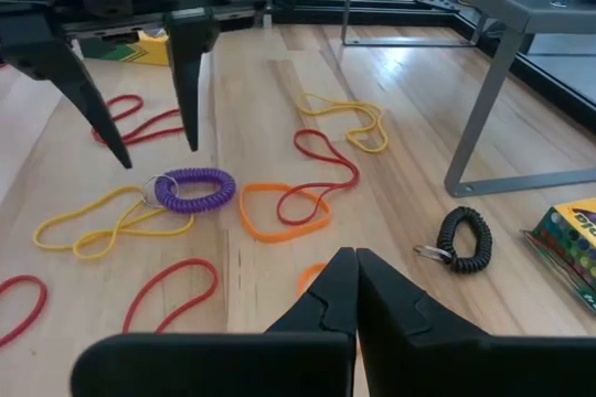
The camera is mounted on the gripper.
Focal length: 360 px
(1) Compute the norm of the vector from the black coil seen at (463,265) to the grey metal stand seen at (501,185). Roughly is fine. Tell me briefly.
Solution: Estimated: 4 inches.
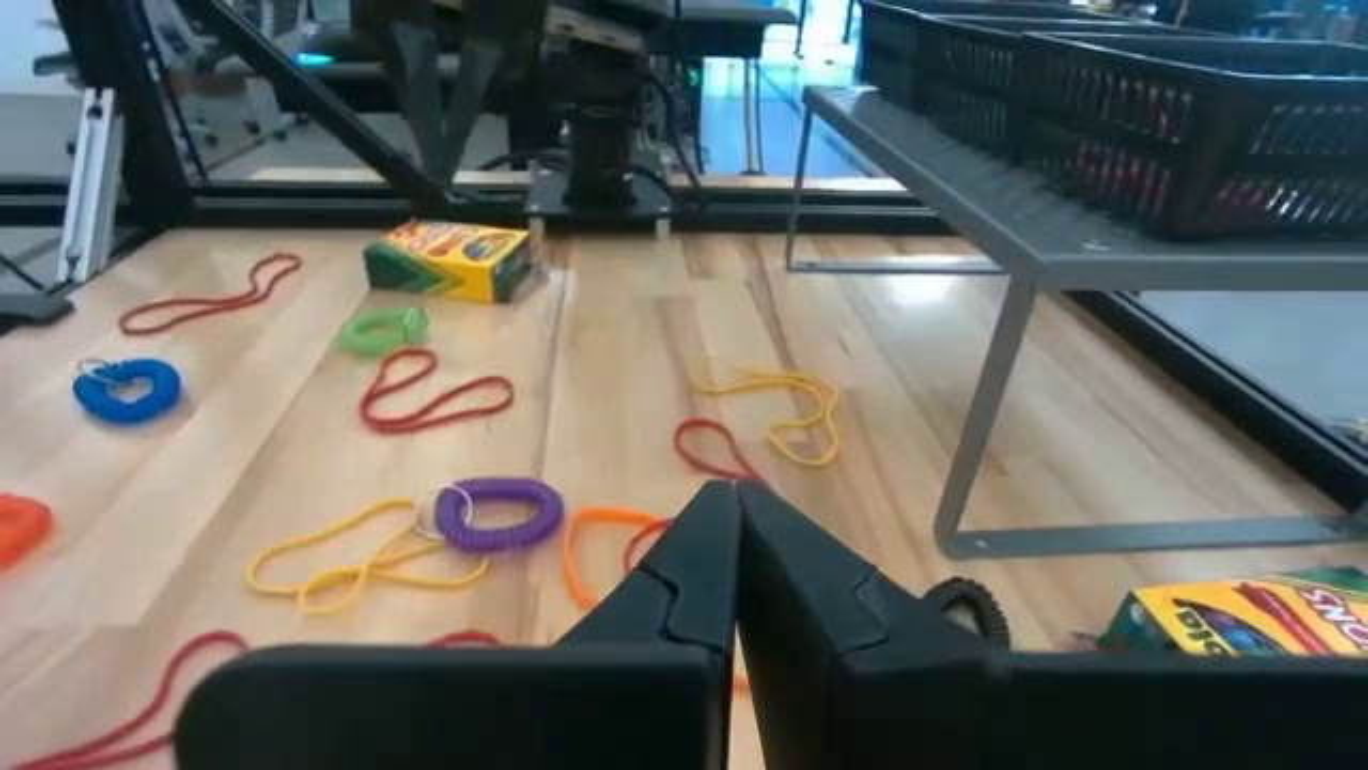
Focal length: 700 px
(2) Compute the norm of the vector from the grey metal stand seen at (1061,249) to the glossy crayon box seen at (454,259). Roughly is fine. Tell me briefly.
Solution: Estimated: 15 inches.
